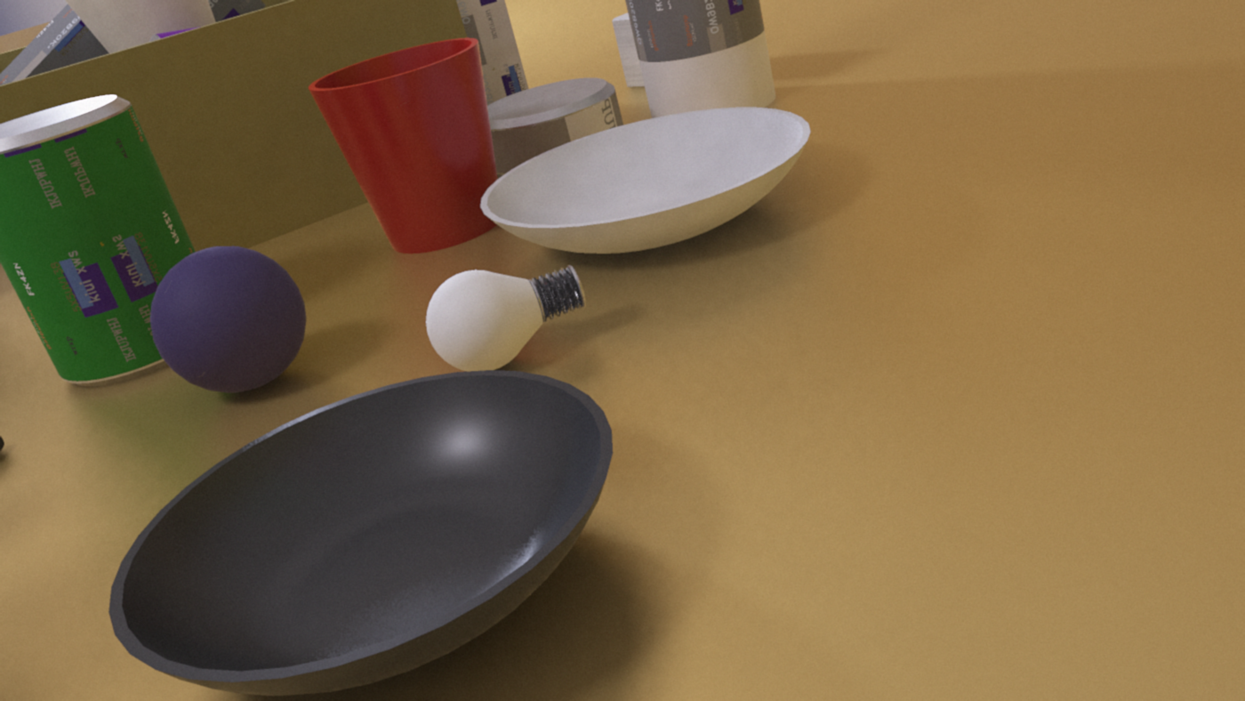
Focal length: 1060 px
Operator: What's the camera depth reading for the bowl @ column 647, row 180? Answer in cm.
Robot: 52.7cm
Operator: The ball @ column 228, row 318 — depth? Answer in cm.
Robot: 38.7cm
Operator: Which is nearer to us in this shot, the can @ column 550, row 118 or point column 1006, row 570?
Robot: Point column 1006, row 570
